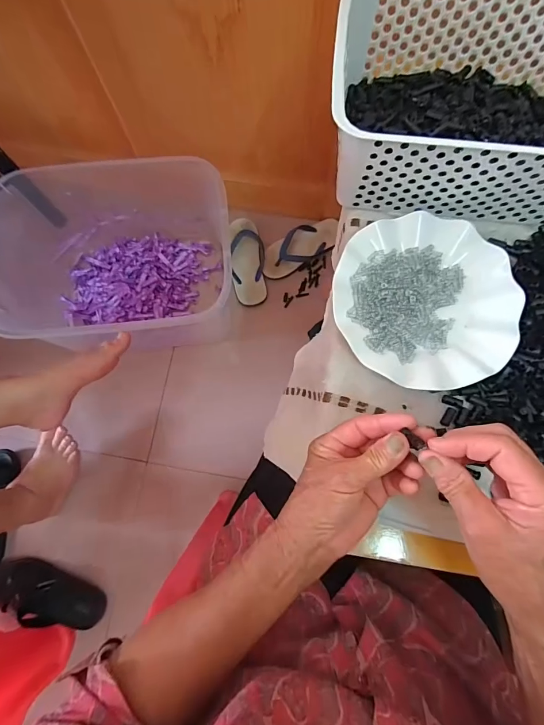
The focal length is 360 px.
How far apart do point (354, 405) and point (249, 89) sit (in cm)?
58.9

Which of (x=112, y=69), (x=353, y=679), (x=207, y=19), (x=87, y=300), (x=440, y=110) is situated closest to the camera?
(x=353, y=679)

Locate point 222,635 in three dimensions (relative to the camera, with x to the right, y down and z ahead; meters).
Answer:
(-0.037, 0.205, 0.269)

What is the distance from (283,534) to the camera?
28.3cm

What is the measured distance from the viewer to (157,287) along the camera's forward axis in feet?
2.868

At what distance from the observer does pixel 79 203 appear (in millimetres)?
939

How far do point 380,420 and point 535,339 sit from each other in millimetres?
191

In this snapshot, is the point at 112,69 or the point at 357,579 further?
the point at 112,69

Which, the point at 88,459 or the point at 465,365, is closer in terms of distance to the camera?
the point at 465,365

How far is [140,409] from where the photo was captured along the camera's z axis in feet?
2.757

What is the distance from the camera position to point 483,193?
35.0 centimetres

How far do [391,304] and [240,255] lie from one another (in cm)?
60.9

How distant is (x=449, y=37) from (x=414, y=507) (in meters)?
0.493

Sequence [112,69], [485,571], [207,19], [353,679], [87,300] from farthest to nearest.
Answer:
1. [87,300]
2. [112,69]
3. [207,19]
4. [353,679]
5. [485,571]

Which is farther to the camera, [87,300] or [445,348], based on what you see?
[87,300]

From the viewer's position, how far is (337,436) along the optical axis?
30.6 cm

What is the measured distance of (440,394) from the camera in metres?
0.360

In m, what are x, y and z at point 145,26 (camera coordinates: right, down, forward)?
(-0.196, -0.521, 0.554)

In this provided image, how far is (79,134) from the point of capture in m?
0.950

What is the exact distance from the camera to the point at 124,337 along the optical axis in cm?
63.3

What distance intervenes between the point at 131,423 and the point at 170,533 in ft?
0.877

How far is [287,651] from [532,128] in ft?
1.928

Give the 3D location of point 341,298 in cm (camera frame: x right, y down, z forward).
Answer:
(7.0, -6.5, 36.2)
